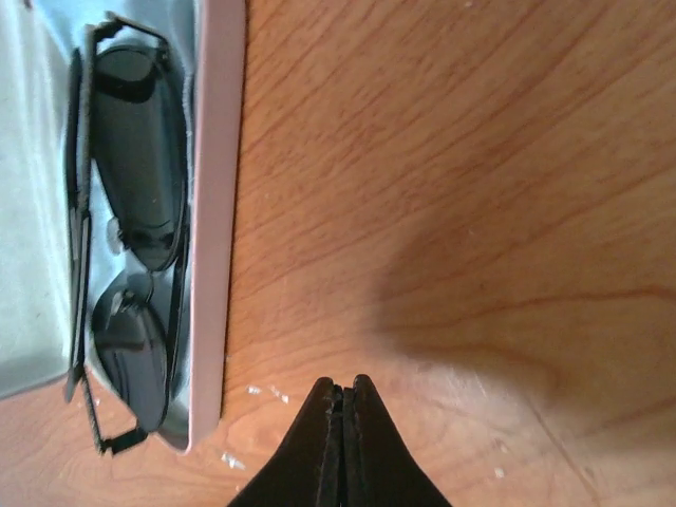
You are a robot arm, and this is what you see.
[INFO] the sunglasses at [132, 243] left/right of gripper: Left.
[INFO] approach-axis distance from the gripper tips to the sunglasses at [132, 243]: 4 centimeters.
